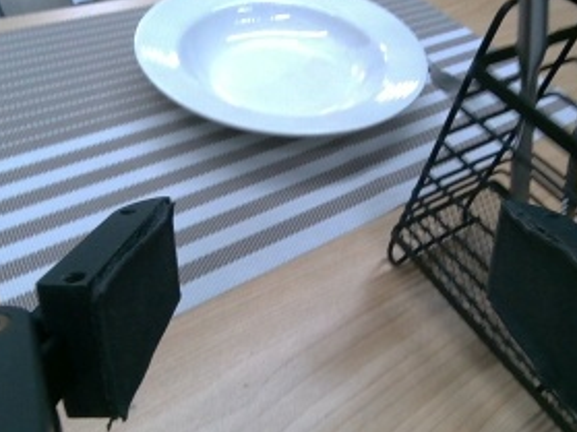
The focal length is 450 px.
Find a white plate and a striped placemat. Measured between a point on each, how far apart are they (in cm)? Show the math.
White plate: pixel (286, 60), depth ~ 36.4 cm
Striped placemat: pixel (75, 145), depth ~ 28.8 cm
Difference across the image ~ 15.7 cm
Depth difference = 36.4 - 28.8 = 7.6 cm
Distance = sqrt(difference across the image**2 + depth difference**2) = sqrt(15.7**2 + 7.6**2) = 17.4 cm
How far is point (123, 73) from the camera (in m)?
0.341
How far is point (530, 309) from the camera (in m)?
0.090
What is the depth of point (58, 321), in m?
0.069
